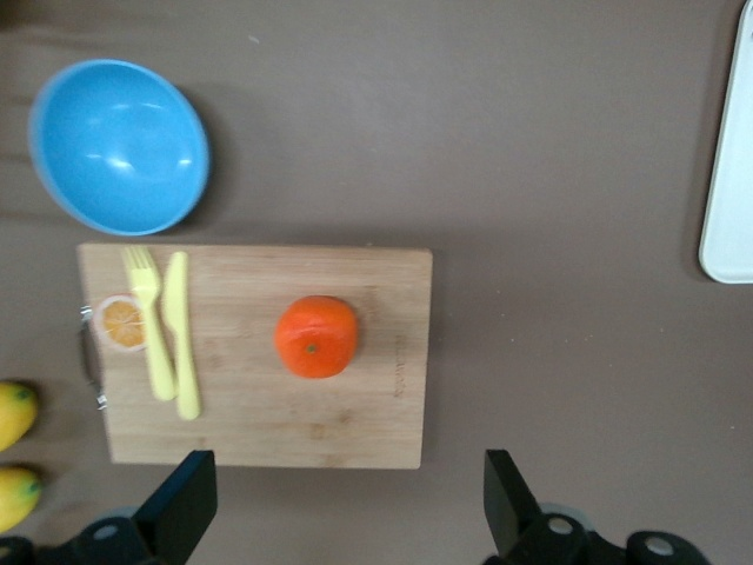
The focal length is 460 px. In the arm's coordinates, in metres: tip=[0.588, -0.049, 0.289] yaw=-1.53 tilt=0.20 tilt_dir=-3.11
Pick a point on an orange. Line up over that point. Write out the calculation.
Orange: pixel (318, 328)
Spot straight below the gripper: (369, 268)
Error right in the picture ≈ -0.045 m
Error up in the picture ≈ -0.039 m
Picture right, in the arm's axes = (cos(yaw), sin(yaw)) = (cos(-1.53), sin(-1.53)) = (0.041, -0.999)
Picture up, in the arm's axes = (-sin(yaw), cos(yaw)) = (0.999, 0.041)
Move = error right × picture right + error up × picture up = -0.045 × (0.041, -0.999) + (-0.039) × (0.999, 0.041) = (-0.041, 0.043) m
New position = tip + move = (0.588, -0.049) + (-0.041, 0.043) = (0.547, -0.006) m
Length of the move = √((-0.041)² + 0.043²) = 0.059 m
Lined up to begin with (within 0.02 m)? 0.059 ≥ 0.02, so no
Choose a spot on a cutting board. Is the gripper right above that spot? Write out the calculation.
Cutting board: pixel (267, 417)
Spot straight below the gripper: (369, 268)
Error right in the picture ≈ -0.109 m
Error up in the picture ≈ -0.156 m
Picture right, in the arm's axes = (cos(yaw), sin(yaw)) = (cos(-1.53), sin(-1.53)) = (0.041, -0.999)
Picture up, in the arm's axes = (-sin(yaw), cos(yaw)) = (0.999, 0.041)
Move = error right × picture right + error up × picture up = -0.109 × (0.041, -0.999) + (-0.156) × (0.999, 0.041) = (-0.160, 0.102) m
New position = tip + move = (0.588, -0.049) + (-0.160, 0.102) = (0.428, 0.053) m
Length of the move = √((-0.160)² + 0.102²) = 0.190 m
Lined up (within 0.02 m)? 0.190 ≥ 0.02, so no
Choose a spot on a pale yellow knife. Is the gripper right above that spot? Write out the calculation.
Pale yellow knife: pixel (177, 276)
Spot straight below the gripper: (369, 268)
Error right in the picture ≈ -0.181 m
Error up in the picture ≈ -0.003 m
Picture right, in the arm's axes = (cos(yaw), sin(yaw)) = (cos(-1.53), sin(-1.53)) = (0.041, -0.999)
Picture up, in the arm's axes = (-sin(yaw), cos(yaw)) = (0.999, 0.041)
Move = error right × picture right + error up × picture up = -0.181 × (0.041, -0.999) + (-0.003) × (0.999, 0.041) = (-0.010, 0.181) m
New position = tip + move = (0.588, -0.049) + (-0.010, 0.181) = (0.578, 0.132) m
Length of the move = √((-0.010)² + 0.181²) = 0.181 m
Lined up (within 0.02 m)? 0.181 ≥ 0.02, so no
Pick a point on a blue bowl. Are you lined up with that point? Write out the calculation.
Blue bowl: pixel (119, 144)
Spot straight below the gripper: (369, 268)
Error right in the picture ≈ -0.217 m
Error up in the picture ≈ 0.117 m
Picture right, in the arm's axes = (cos(yaw), sin(yaw)) = (cos(-1.53), sin(-1.53)) = (0.041, -0.999)
Picture up, in the arm's axes = (-sin(yaw), cos(yaw)) = (0.999, 0.041)
Move = error right × picture right + error up × picture up = -0.217 × (0.041, -0.999) + 0.117 × (0.999, 0.041) = (0.108, 0.222) m
New position = tip + move = (0.588, -0.049) + (0.108, 0.222) = (0.696, 0.173) m
Length of the move = √(0.108² + 0.222²) = 0.247 m
Lined up (within 0.02 m)? 0.247 ≥ 0.02, so no
